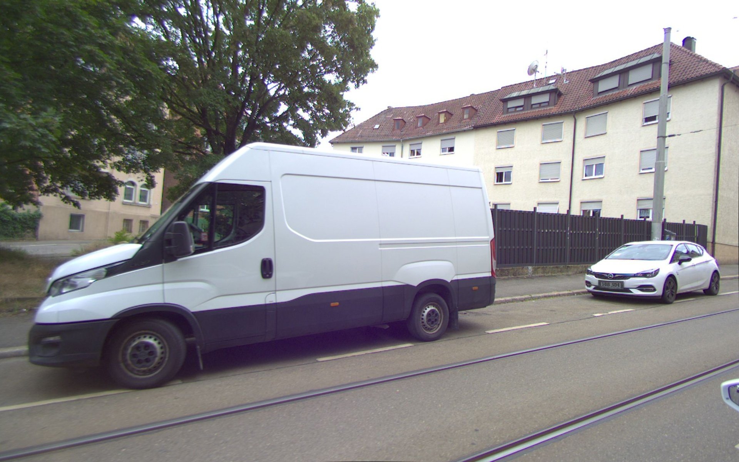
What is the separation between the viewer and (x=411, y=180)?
5.49 m

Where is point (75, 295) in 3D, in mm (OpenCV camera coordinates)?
(-2659, 533, 3396)

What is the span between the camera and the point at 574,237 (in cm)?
1434

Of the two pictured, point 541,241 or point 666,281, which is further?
point 541,241

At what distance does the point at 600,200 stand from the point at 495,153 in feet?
28.2

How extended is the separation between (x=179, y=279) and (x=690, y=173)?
25.9 m

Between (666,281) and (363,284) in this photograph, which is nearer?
(363,284)

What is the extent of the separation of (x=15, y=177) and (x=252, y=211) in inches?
473

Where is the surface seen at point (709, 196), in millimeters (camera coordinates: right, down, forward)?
(17984, -1917, 20193)

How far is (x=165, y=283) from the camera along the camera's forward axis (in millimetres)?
3747

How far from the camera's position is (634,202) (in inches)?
907

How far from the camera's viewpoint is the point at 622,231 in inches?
638

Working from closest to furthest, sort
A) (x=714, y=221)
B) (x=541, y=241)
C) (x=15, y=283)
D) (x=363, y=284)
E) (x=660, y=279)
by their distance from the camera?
(x=363, y=284) → (x=15, y=283) → (x=660, y=279) → (x=541, y=241) → (x=714, y=221)

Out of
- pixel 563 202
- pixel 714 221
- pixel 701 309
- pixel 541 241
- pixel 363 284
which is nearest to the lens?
pixel 363 284

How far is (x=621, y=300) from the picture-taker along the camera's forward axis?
8.94m

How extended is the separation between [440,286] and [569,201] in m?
24.5

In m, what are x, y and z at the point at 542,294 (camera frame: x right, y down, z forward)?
(4.38, 1.51, 9.74)

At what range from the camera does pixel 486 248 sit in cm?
614

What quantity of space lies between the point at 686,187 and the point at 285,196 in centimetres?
2459

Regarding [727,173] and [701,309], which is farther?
[727,173]

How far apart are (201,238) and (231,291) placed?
620mm

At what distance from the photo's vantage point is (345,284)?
478 centimetres

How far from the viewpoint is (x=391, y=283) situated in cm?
510
